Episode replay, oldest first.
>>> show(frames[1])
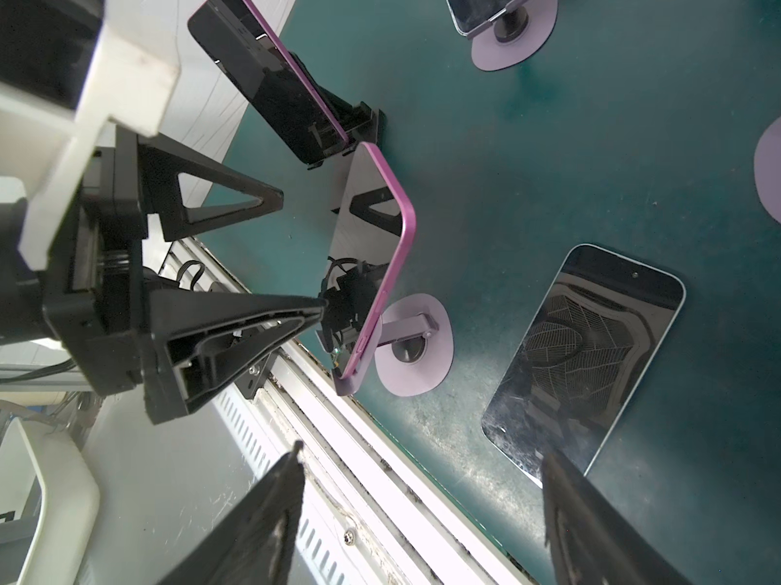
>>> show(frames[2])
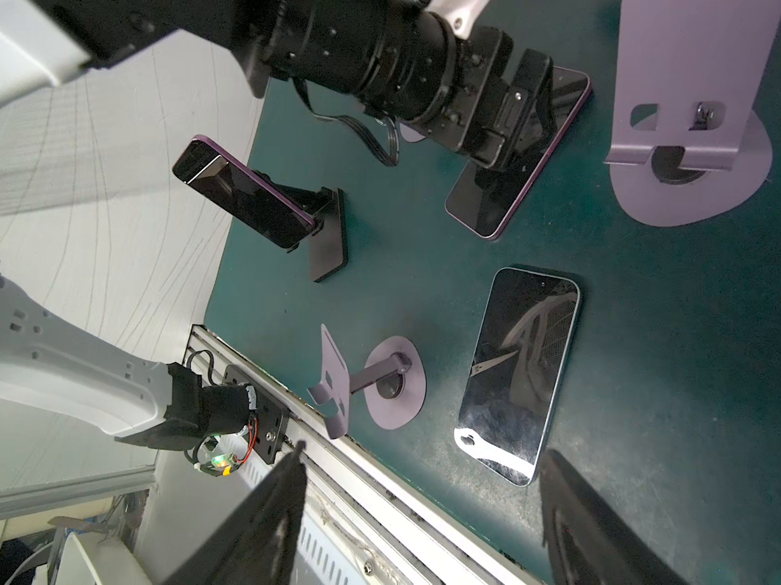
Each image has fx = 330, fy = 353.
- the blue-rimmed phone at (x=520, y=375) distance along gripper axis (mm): 133
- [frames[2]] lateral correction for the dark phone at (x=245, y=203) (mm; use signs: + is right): -200
